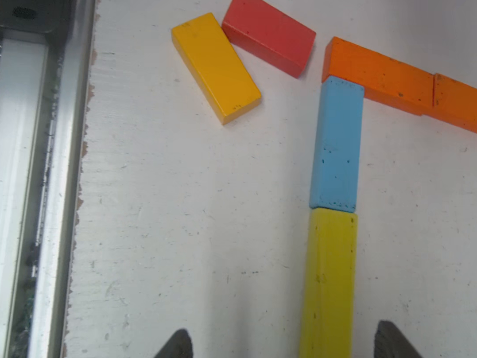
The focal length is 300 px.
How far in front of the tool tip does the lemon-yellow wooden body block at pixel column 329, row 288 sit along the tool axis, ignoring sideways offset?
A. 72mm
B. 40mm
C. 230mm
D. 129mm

A. 72mm

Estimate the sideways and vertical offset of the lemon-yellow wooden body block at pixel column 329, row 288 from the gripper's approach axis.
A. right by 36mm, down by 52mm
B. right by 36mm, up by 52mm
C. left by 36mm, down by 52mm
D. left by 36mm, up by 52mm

A. right by 36mm, down by 52mm

